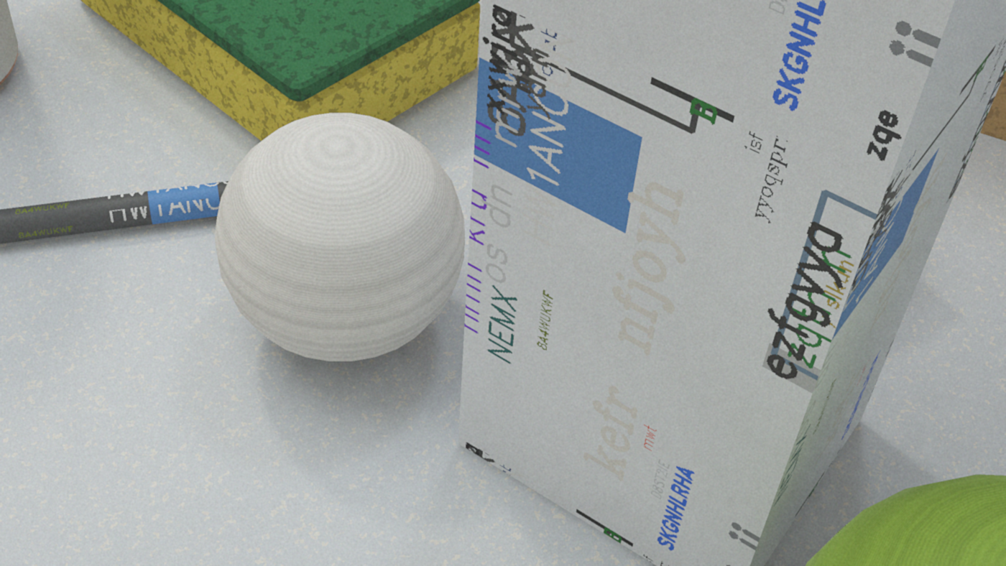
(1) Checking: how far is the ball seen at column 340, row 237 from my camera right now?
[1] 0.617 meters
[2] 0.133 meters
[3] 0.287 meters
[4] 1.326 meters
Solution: 3
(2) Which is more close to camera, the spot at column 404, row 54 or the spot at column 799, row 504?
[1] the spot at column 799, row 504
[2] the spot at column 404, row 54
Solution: 1
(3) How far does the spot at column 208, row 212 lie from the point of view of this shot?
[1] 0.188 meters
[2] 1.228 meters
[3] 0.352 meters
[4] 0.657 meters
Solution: 3
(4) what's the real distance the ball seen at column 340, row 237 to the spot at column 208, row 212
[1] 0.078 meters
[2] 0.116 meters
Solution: 1
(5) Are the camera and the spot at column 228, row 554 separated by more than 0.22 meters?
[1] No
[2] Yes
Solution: 2
